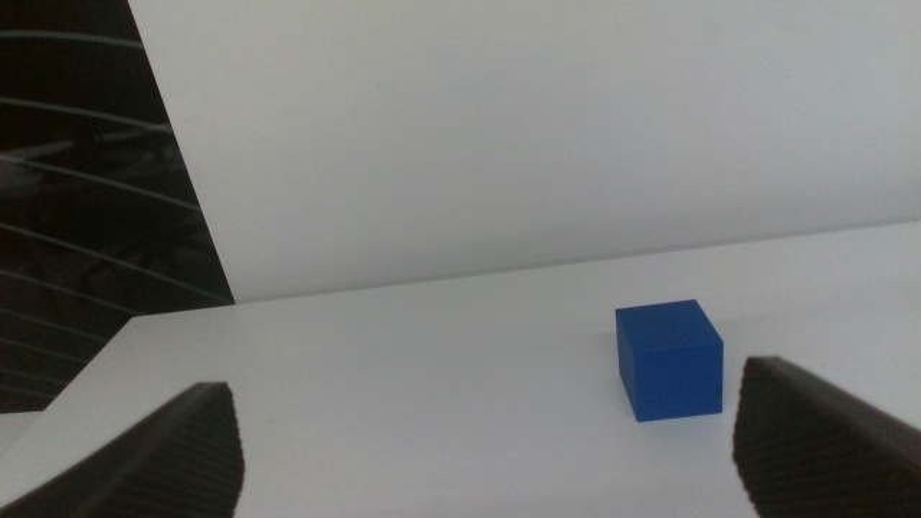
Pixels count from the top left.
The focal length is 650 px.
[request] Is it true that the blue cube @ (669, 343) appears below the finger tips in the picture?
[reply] no
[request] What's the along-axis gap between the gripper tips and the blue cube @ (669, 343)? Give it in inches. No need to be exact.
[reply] 9 inches
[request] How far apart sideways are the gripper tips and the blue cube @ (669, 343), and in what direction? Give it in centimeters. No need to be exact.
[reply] 12 centimeters right
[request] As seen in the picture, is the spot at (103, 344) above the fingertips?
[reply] yes
